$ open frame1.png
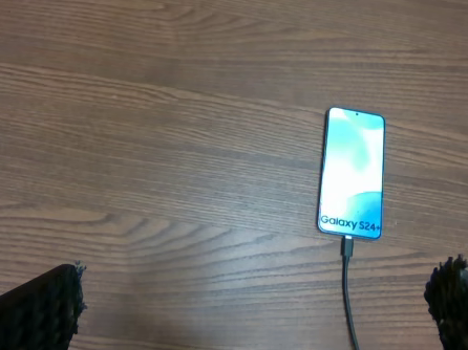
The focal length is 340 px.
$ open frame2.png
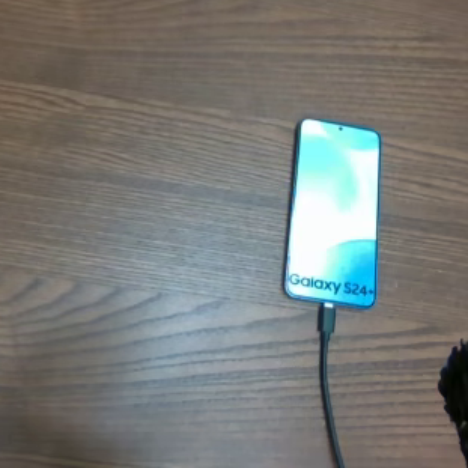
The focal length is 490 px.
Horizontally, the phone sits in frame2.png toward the right.
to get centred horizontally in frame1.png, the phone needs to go left.
